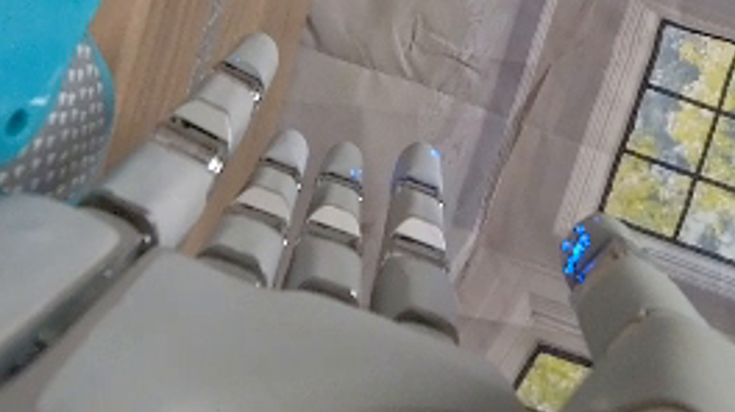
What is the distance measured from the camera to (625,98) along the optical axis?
1.727 ft

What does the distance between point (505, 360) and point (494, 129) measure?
18.8cm

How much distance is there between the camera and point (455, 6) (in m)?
0.527

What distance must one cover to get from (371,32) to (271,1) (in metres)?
0.167

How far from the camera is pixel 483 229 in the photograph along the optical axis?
1.783 ft

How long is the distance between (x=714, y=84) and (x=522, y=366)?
27.9 cm

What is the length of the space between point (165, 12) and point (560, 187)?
15.72 inches

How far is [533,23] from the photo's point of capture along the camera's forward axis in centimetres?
52.3

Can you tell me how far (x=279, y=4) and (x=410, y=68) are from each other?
161 millimetres

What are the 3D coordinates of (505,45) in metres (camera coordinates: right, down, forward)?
(0.120, -0.130, 0.527)

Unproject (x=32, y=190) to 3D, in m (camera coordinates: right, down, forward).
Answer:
(-0.082, -0.004, 0.151)

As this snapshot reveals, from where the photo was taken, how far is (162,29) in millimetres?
227

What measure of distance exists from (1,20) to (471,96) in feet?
1.526

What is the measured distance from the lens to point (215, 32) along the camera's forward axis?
0.955 feet

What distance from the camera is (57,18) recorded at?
0.110m

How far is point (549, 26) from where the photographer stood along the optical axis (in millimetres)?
522

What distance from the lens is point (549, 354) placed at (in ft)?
1.828

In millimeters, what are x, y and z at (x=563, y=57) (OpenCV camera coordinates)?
(169, -120, 524)
